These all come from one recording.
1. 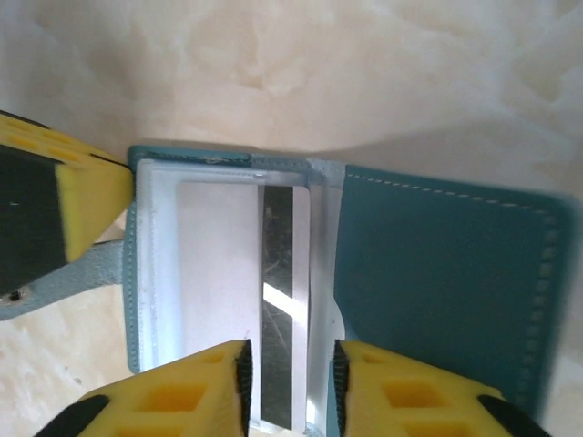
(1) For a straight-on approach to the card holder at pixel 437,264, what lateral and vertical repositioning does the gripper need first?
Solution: 0.038 m right, then 0.021 m up
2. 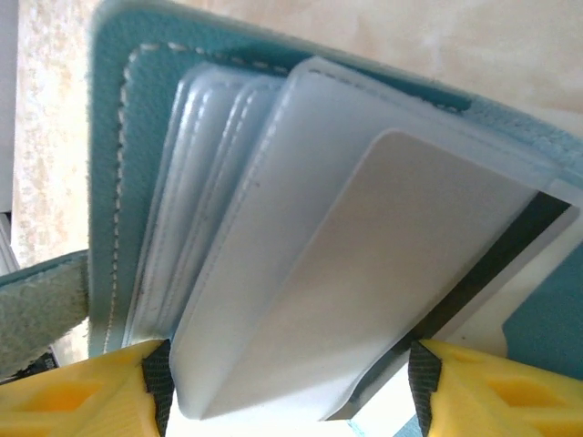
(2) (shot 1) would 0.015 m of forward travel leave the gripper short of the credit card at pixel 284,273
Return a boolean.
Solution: true
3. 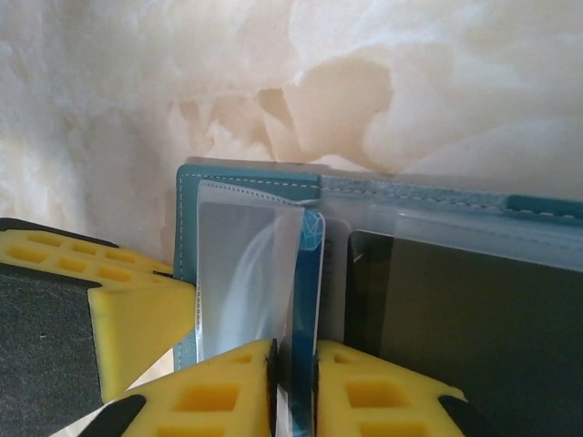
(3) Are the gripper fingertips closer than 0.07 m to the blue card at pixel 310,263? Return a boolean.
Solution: true
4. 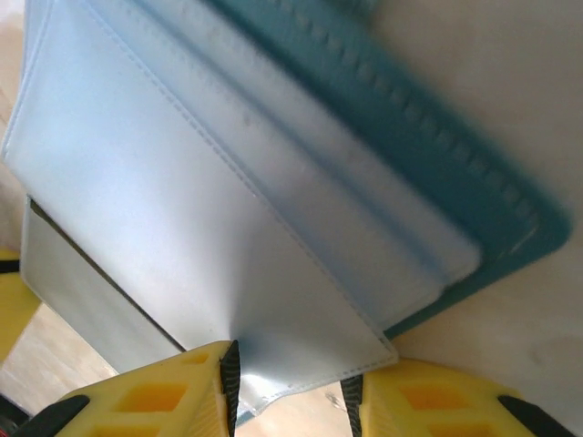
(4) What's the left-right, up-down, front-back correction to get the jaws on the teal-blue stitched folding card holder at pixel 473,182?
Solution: 0.027 m right, then 0.054 m up, then 0.017 m back
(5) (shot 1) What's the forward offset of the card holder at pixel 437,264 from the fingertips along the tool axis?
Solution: 0.011 m
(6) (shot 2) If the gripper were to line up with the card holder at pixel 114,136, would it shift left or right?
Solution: left
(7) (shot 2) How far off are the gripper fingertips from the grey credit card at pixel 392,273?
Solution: 0.037 m
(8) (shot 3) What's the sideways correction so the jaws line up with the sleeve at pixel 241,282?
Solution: 0.016 m left
